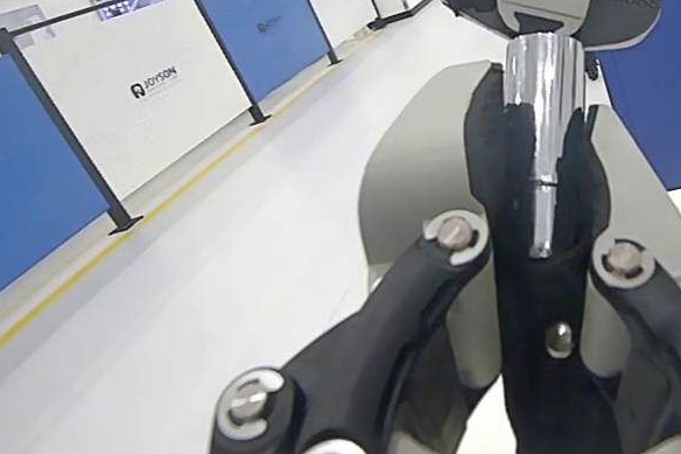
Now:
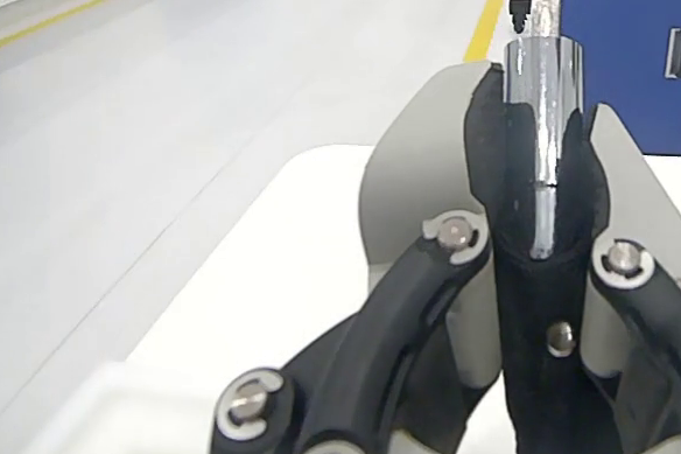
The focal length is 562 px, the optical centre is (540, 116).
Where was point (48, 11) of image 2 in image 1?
[182, 177]
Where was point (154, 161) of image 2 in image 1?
[291, 291]
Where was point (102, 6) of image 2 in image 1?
[225, 161]
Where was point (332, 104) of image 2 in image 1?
hidden
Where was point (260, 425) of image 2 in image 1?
on the gripper
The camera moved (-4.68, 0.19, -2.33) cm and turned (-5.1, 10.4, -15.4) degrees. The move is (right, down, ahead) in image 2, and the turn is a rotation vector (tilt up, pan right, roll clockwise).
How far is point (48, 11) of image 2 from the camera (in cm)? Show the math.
Match in image 1: (182, 177)
Lens distortion: too large to triangulate
Estimated depth ~ 303.1 cm
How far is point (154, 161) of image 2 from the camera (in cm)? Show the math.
Match in image 1: (291, 291)
Lens distortion: too large to triangulate
Estimated depth ~ 172.3 cm
